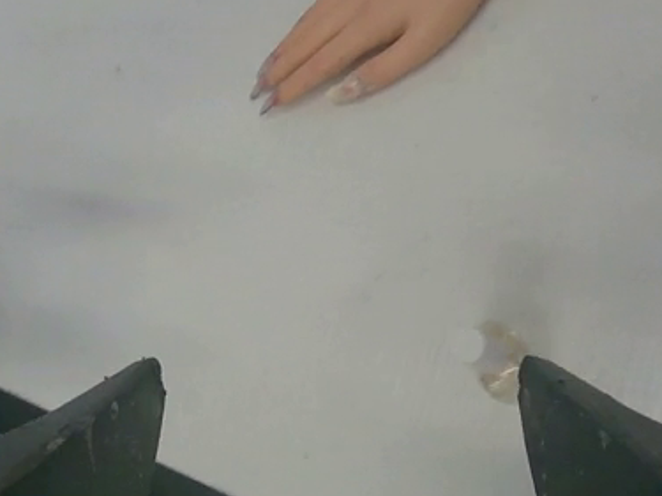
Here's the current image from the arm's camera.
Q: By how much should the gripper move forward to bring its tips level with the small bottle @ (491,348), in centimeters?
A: Around 8.4 cm forward.
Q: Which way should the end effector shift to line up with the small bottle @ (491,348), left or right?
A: From what I can see, right.
